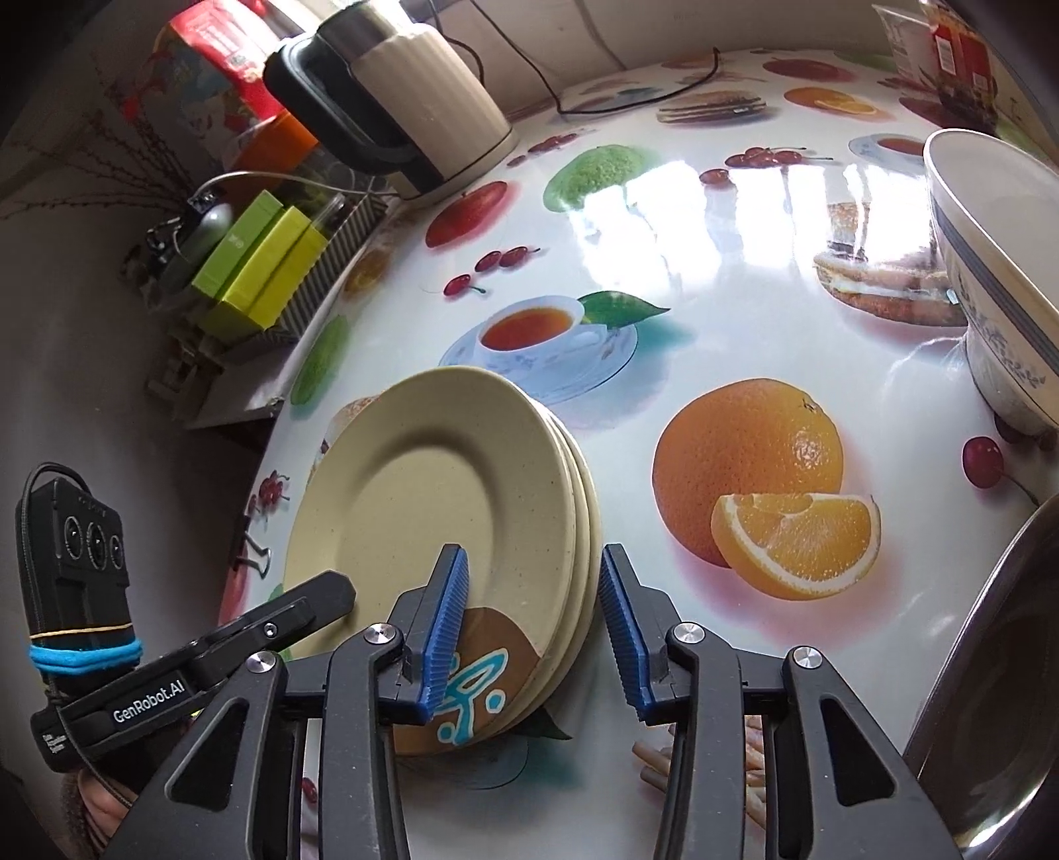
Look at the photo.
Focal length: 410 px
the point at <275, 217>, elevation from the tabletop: 10.7 cm
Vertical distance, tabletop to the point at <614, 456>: 0.0 cm
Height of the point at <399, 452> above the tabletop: 2.5 cm
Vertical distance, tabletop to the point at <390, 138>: 8.7 cm
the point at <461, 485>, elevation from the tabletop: 2.5 cm
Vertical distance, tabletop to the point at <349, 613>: 2.3 cm
